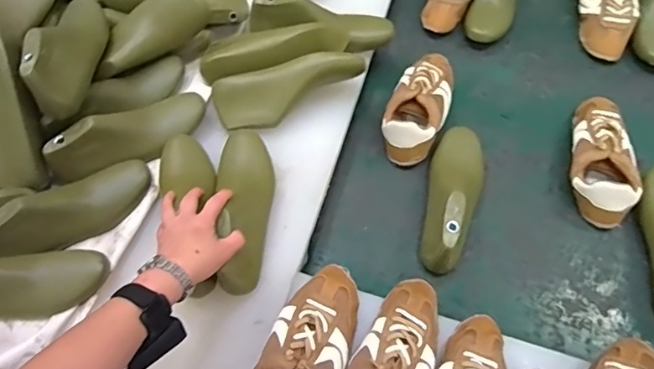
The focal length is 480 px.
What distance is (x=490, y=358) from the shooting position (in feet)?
1.832

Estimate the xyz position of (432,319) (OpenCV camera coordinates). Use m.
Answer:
(0.126, 0.163, 0.589)

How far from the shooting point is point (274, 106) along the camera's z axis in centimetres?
74.4

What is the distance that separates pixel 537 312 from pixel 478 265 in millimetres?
97

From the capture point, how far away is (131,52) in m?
0.737

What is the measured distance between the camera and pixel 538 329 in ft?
2.180

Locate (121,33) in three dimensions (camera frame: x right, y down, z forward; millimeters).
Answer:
(-328, -241, 759)

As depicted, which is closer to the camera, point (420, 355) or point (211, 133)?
point (420, 355)

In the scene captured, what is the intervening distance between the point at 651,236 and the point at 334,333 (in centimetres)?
47.4

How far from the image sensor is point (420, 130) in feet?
2.445

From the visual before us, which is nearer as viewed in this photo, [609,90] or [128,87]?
[128,87]

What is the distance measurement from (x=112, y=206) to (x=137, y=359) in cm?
25.2

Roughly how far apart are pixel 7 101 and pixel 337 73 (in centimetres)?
46.9

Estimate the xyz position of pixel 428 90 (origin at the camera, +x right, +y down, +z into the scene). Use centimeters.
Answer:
(16.1, -15.1, 79.4)

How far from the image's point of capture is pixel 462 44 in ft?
3.055

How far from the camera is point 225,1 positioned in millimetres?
817

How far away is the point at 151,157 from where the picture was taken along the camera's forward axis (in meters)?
0.715

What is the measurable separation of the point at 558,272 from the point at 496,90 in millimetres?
337

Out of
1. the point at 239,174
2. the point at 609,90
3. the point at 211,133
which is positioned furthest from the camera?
the point at 609,90

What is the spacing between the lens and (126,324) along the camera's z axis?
44.0 cm

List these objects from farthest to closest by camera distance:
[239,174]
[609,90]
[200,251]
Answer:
[609,90]
[239,174]
[200,251]

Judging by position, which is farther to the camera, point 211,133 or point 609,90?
point 609,90

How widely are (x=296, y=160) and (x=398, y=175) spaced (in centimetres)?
16.7
